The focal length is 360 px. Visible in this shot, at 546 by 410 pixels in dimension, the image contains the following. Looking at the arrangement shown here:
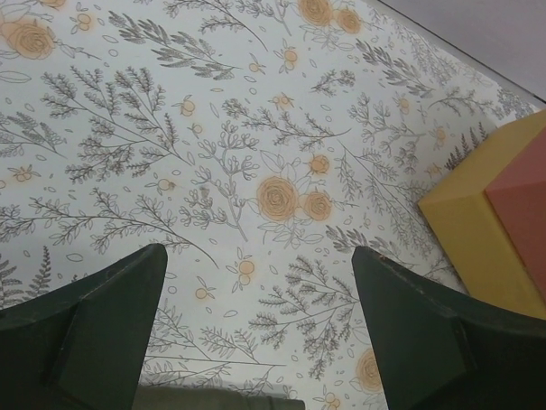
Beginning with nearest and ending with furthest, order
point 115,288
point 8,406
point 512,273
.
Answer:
point 8,406 → point 115,288 → point 512,273

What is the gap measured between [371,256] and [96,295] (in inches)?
3.66

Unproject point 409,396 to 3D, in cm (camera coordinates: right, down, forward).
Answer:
(3.7, 5.2, 9.6)

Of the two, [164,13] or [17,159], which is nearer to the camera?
[17,159]

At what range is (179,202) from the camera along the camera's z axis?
27.7cm

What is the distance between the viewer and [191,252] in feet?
0.904

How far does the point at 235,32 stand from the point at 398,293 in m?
0.290

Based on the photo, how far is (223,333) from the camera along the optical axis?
0.276m

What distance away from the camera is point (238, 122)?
1.009 feet

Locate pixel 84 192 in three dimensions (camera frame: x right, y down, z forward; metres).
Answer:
(-0.137, -0.009, 0.251)

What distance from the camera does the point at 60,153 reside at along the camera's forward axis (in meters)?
0.249

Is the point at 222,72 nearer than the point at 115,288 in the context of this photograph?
No

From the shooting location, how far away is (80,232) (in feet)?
0.808

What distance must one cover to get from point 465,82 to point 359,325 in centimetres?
31.9

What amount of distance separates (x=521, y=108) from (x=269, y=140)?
0.369m

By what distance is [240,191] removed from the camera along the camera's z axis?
29.9 cm

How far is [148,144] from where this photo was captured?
27.4cm

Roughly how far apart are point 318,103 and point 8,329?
320mm

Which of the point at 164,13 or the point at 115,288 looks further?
the point at 164,13

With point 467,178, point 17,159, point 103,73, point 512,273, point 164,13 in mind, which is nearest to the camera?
point 17,159

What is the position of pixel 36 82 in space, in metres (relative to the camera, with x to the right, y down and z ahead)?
(-0.171, -0.088, 0.249)

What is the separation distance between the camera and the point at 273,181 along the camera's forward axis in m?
0.312

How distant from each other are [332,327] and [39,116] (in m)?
0.288
